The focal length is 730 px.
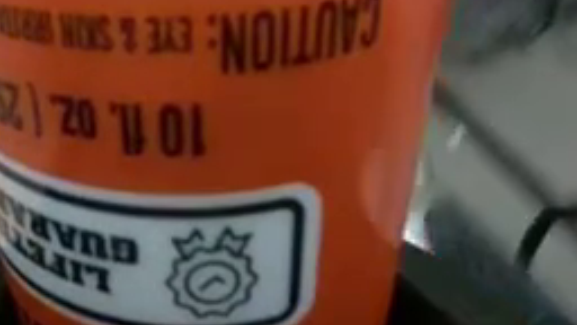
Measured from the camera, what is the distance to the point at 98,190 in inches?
2.47

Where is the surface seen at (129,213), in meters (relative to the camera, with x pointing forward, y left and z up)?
(0.064, 0.014, -0.005)

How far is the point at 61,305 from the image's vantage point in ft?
0.235

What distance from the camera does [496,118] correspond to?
1.914 meters

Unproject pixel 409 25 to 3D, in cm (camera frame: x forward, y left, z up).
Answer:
(6.5, -1.0, 1.2)

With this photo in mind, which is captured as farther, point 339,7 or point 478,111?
point 478,111

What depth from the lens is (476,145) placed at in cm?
183.4

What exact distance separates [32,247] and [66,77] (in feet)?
0.069

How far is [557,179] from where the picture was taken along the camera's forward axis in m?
1.870

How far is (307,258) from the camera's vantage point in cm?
7.1

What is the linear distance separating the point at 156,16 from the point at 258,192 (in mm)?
18

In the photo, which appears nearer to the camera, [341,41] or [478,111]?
[341,41]

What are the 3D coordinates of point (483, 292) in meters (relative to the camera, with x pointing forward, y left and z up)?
(0.087, -0.021, -0.014)

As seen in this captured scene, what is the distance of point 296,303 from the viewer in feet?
0.240

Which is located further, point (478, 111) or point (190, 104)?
point (478, 111)

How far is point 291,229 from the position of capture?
68 millimetres

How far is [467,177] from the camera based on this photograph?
5.792ft

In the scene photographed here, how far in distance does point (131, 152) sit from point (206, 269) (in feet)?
0.045

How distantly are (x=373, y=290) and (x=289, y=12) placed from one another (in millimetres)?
36

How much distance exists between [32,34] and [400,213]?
42mm

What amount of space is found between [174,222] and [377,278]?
1.03 inches
